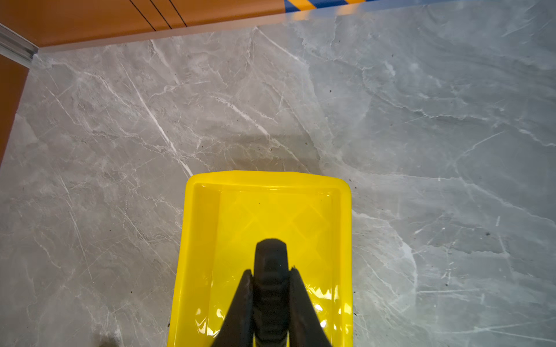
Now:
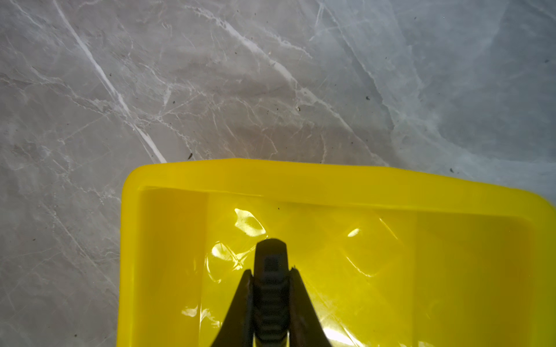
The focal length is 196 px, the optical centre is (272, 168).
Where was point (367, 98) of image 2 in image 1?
[306, 143]
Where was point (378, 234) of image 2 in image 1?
[313, 215]
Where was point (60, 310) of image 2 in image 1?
[122, 275]
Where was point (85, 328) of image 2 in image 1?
[138, 286]
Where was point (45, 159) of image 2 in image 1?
[122, 180]
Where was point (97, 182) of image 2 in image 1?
[154, 193]
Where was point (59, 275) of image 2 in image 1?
[124, 252]
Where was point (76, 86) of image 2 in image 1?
[146, 138]
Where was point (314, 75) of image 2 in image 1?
[278, 132]
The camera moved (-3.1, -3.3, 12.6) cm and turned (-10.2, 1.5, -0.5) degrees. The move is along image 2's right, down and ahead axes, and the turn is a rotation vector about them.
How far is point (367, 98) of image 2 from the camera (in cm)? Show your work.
Match in image 1: (306, 143)
Lens distortion: small
With the camera's turn undone = (306, 143) rotated by (10.2, -1.5, 0.5) degrees = (302, 107)
Shift in x = 302 - 367 = -65 px
Pixels from centre = 302 - 272 = 30 px
Depth = (focal length × move right - pixels from centre × move ahead) / shift = (196 × (-3.1) - 30 × 12.6) / (-65) = (-607.6 - 378) / (-65) = -985.6 / (-65) = 15.2 cm
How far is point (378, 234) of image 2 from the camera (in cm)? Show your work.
Match in image 1: (313, 215)
Lens distortion: small
With the camera's turn undone = (313, 215) rotated by (10.2, -1.5, 0.5) degrees = (306, 179)
Shift in x = 306 - 378 = -72 px
Pixels from centre = 306 - 272 = 34 px
Depth = (focal length × move right - pixels from centre × move ahead) / shift = (196 × (-3.1) - 34 × 12.6) / (-72) = (-607.6 - 428.4) / (-72) = -1036 / (-72) = 14.4 cm
